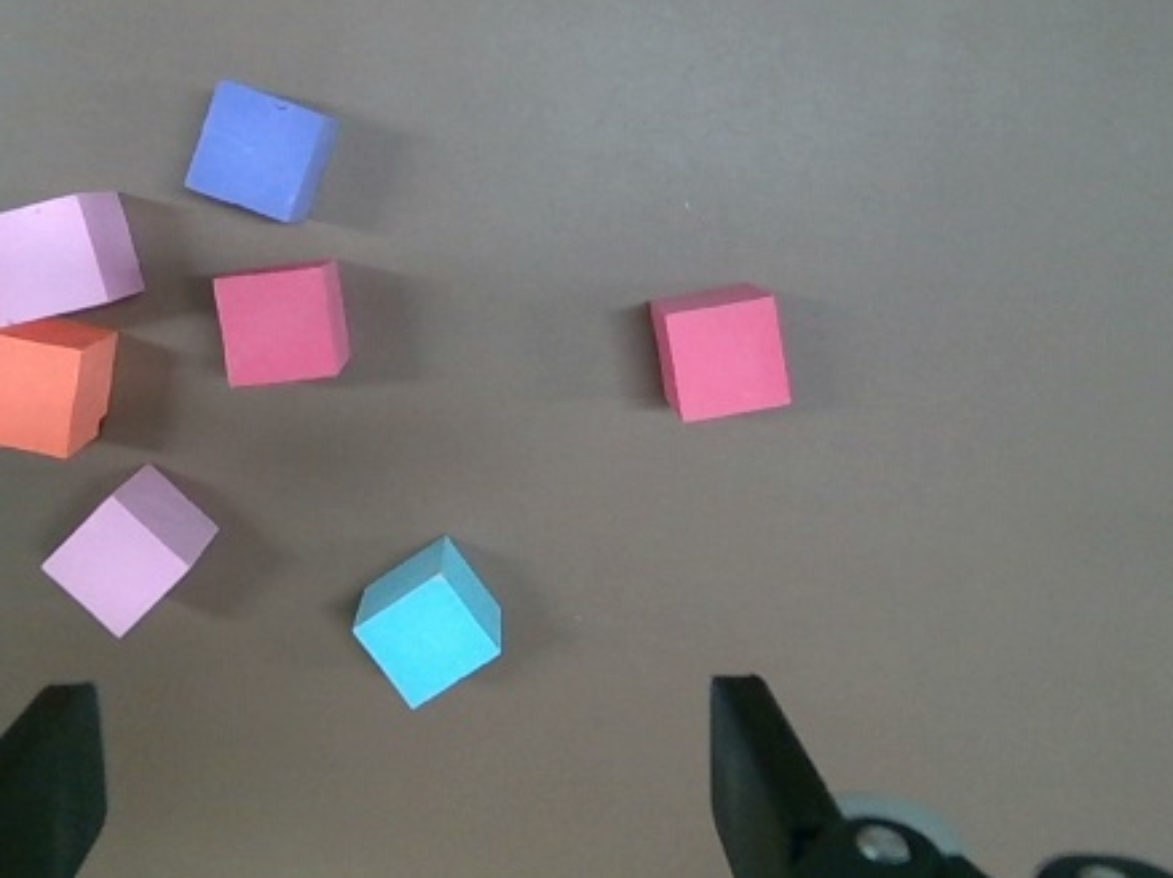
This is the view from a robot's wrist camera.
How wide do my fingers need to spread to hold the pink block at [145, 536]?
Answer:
The pink block at [145, 536]: about 7.8 centimeters.
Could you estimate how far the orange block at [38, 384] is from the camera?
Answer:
Maybe 55.7 centimeters.
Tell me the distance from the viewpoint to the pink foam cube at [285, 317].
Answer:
Close to 55.0 centimeters.
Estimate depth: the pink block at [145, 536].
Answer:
56.4 centimeters, roughly.
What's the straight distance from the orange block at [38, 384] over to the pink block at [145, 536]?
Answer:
Roughly 10.1 centimeters.
